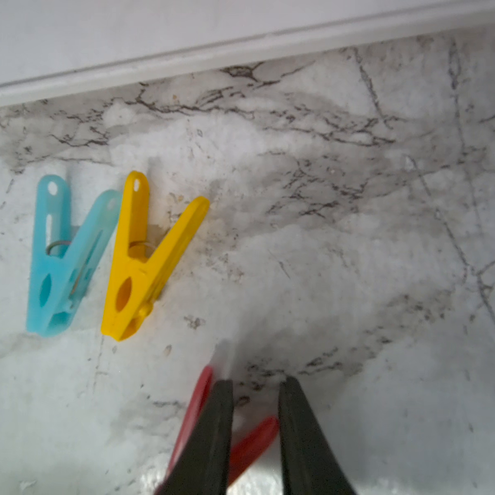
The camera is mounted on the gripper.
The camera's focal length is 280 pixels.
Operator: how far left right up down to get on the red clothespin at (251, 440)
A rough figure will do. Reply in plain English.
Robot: 2 millimeters to the left and 12 millimeters down, then it's aligned.
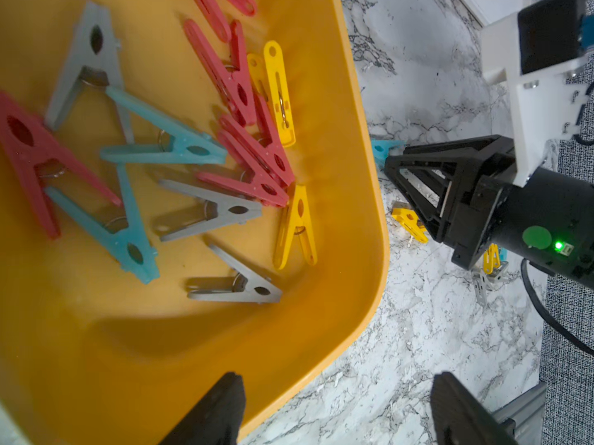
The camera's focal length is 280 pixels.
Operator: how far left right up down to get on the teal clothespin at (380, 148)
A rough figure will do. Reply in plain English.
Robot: 45 millimeters to the right and 34 millimeters up, then it's aligned.
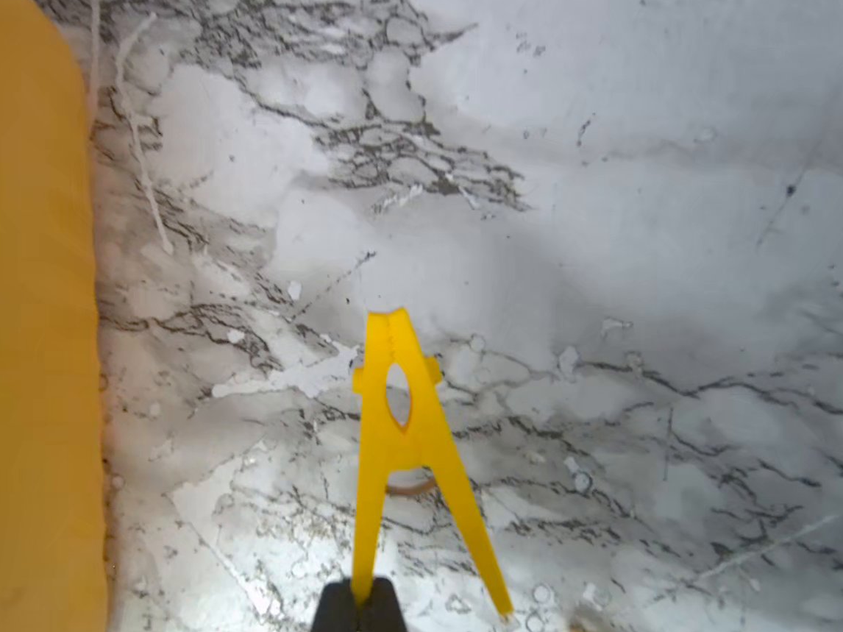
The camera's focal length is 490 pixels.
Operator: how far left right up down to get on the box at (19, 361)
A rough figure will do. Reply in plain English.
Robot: 78 millimeters to the left and 31 millimeters up, then it's aligned.
